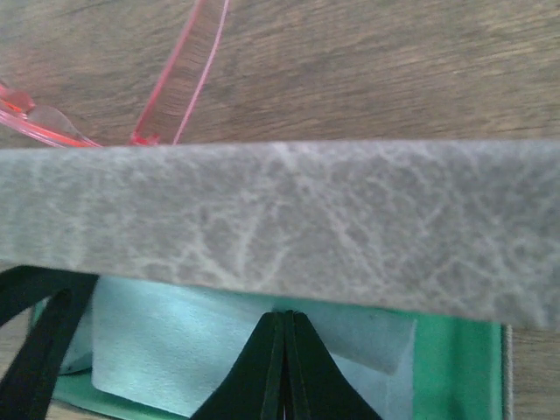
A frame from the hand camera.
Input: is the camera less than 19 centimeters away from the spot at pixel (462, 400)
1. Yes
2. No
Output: 1
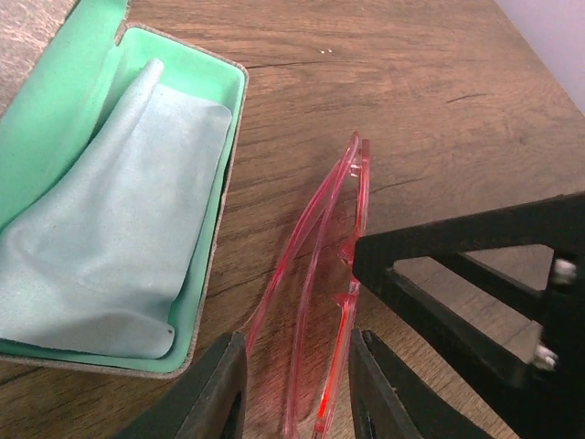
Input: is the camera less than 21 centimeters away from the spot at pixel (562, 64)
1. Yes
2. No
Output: 2
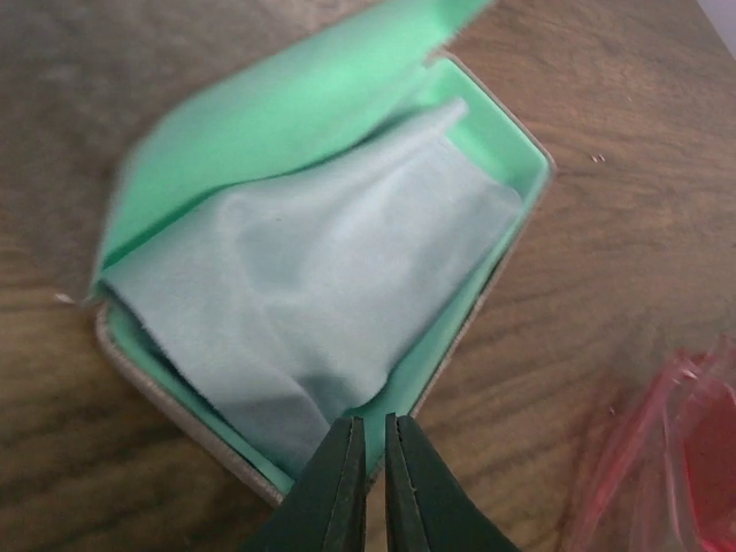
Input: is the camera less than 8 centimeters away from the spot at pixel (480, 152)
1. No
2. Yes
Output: 1
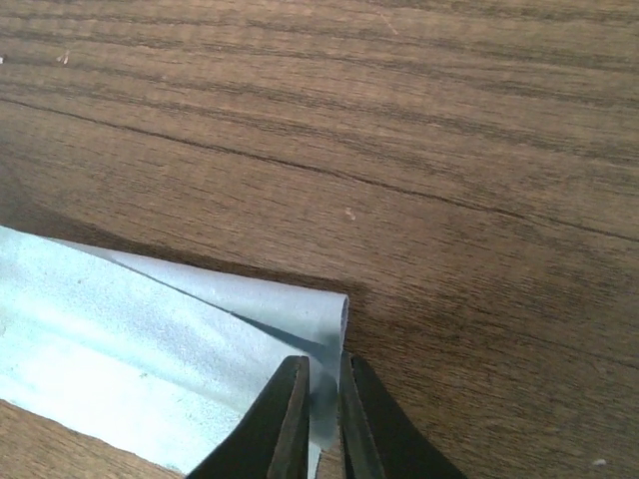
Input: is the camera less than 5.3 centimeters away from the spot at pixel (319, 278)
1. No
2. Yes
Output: 1
